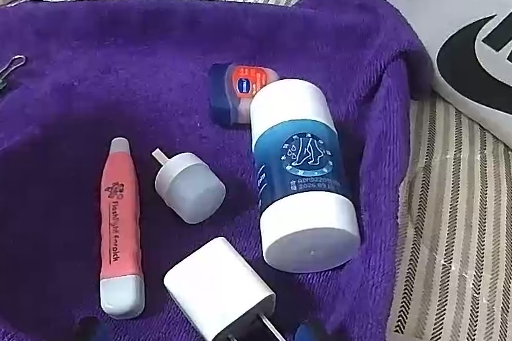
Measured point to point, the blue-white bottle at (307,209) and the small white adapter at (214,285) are 0.039 m apart.
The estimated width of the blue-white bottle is 0.032 m.
